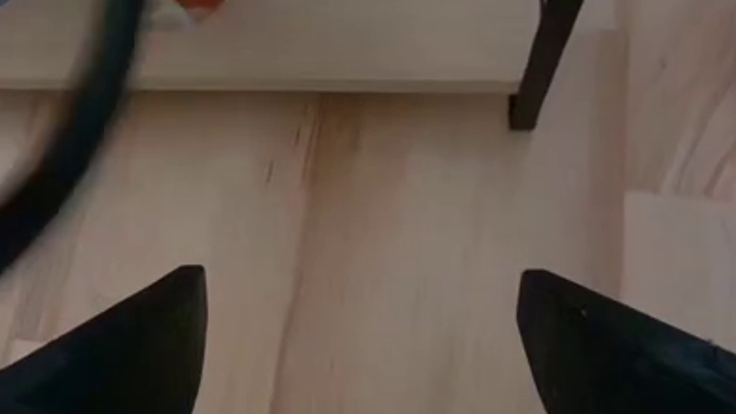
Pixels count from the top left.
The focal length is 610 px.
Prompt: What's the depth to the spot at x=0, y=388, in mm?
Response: Close to 61 mm.

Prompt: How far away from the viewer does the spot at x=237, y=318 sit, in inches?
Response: It's 10.8 in away.

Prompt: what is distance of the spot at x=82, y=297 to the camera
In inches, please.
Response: The camera is 11.2 in from the spot at x=82, y=297.

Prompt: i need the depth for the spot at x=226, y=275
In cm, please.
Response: Around 28.2 cm.

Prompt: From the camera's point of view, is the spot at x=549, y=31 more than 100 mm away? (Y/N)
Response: Y

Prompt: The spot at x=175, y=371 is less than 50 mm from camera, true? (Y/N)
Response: N

